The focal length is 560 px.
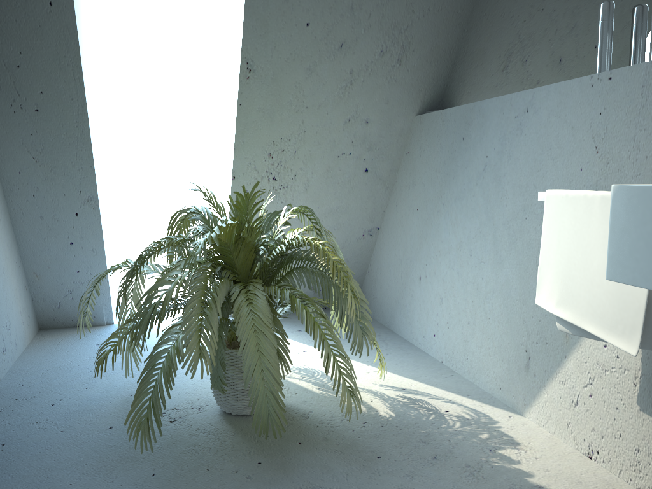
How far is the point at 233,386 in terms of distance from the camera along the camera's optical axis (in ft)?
6.92

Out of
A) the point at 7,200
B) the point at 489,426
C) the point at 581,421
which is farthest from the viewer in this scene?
the point at 7,200

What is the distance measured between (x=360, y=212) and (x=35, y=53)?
72.2 inches

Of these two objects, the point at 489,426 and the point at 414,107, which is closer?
the point at 489,426

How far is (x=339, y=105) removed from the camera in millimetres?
2808

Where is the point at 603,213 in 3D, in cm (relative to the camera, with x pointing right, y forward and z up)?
(72, 147, 8)

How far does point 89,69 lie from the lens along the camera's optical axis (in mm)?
2661

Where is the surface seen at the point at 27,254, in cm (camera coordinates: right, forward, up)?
(-158, 299, -5)

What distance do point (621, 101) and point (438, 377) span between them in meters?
1.43

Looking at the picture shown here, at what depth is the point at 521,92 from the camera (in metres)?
2.10

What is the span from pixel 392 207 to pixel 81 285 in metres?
1.85

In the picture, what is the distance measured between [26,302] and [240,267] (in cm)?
167

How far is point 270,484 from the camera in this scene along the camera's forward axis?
1.68 metres

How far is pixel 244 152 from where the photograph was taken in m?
2.87

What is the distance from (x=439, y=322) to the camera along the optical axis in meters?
2.79

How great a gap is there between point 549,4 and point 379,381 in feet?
5.50

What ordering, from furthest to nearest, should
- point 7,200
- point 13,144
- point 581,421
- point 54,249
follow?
point 54,249 → point 7,200 → point 13,144 → point 581,421

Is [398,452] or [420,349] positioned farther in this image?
[420,349]

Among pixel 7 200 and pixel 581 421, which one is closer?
pixel 581 421

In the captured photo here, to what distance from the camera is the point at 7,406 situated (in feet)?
7.41

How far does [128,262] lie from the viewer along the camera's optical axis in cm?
221

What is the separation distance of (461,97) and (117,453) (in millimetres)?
2134

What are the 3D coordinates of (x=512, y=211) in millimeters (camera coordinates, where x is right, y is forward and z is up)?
(722, 2181, 127)
